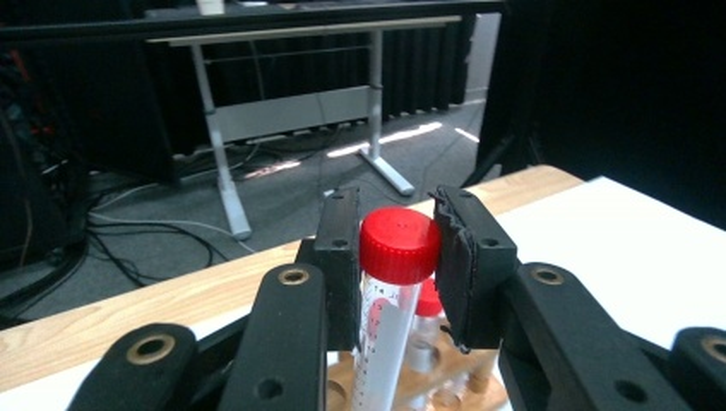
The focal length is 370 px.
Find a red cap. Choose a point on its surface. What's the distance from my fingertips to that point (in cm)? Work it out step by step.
Where the fingertips would meet: at (394, 230), depth ≈ 11.4 cm
Red cap: at (398, 245), depth ≈ 8.7 cm
Ahead = object depth - fingertip depth = 8.7 - 11.4 = -2.7 cm
Right of the fingertips ≈ -0.1 cm
Down from the fingertips ≈ 0.2 cm
Distance = √(ahead² + right² + down²) = √((-2.7)² + (-0.1)² + 0.2²) = 2.7 cm
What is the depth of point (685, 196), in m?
0.97
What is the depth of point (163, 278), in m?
1.27
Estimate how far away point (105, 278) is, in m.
1.26
